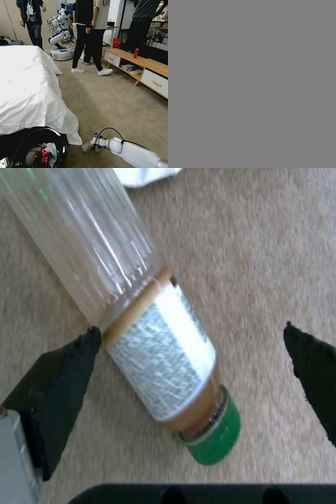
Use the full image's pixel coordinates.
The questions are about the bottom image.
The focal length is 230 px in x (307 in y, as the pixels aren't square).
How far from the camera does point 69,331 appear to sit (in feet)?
0.457

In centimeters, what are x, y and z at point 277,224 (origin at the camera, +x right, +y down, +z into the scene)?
(11.2, -8.6, 22.6)

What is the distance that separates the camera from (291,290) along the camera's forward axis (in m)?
0.228

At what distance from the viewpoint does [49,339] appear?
0.134 m

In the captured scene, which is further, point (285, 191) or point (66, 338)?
point (285, 191)

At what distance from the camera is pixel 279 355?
213 millimetres

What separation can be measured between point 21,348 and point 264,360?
186 millimetres

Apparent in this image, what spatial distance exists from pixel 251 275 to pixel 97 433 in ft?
0.527

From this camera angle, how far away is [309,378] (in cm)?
10.3

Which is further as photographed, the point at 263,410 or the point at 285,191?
the point at 285,191

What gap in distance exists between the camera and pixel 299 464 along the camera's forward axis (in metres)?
0.214

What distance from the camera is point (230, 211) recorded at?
0.198 metres

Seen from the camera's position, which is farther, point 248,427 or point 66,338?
point 248,427

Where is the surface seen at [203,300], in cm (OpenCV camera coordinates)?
(2.8, -2.1, 17.8)

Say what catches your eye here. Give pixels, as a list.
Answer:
- clear bottle (137, 321)

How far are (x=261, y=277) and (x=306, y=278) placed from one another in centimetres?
7.3

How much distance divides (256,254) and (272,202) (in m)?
0.053

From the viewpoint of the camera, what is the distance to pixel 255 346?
19.9 cm
